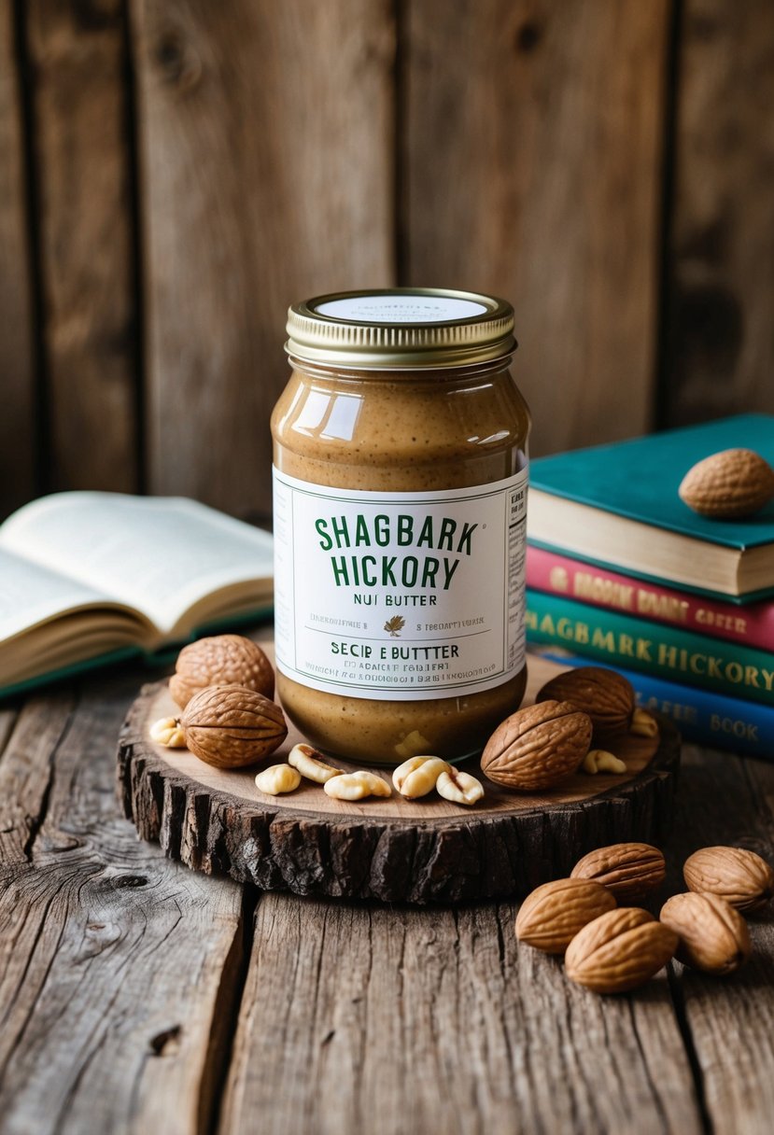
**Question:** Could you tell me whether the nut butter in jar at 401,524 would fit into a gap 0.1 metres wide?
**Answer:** Yes

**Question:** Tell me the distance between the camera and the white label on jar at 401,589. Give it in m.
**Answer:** 0.618 metres

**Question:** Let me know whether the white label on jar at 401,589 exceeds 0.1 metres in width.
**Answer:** No

